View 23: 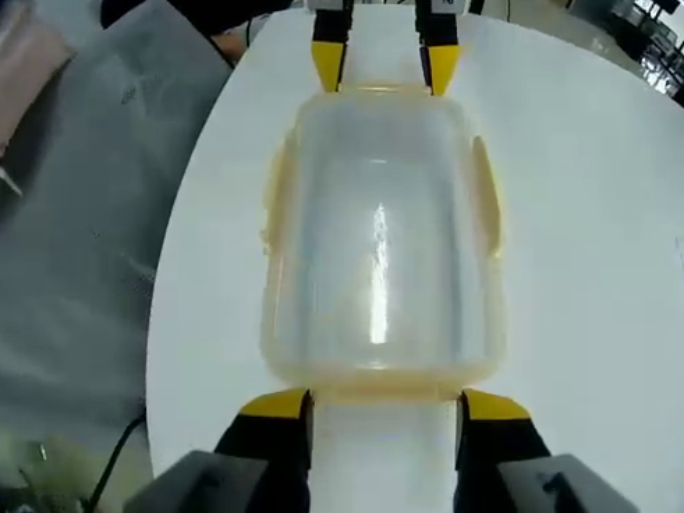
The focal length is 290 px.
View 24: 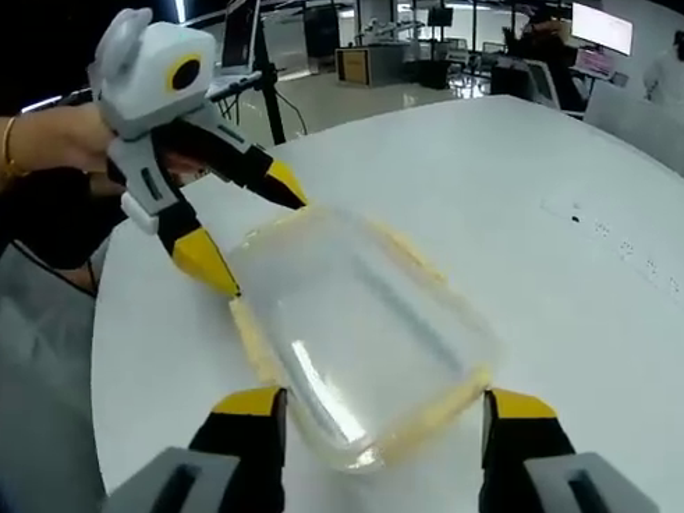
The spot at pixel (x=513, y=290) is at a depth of 229 millimeters.
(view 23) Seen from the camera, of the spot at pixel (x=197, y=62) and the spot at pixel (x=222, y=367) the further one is the spot at pixel (x=197, y=62).
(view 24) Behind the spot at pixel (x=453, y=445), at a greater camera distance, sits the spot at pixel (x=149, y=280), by 162 millimeters.
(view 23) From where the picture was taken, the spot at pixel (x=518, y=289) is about 188 millimeters away.
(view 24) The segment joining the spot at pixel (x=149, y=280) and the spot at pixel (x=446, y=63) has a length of 4906 millimeters.
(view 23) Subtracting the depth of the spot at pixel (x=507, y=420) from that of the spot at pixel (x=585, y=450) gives 62 millimeters.
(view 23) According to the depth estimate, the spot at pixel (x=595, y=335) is 167 millimeters from the camera.
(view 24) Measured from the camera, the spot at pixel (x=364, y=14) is 4194 millimeters away.
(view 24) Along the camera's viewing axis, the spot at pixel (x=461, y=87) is 3715 millimeters out.
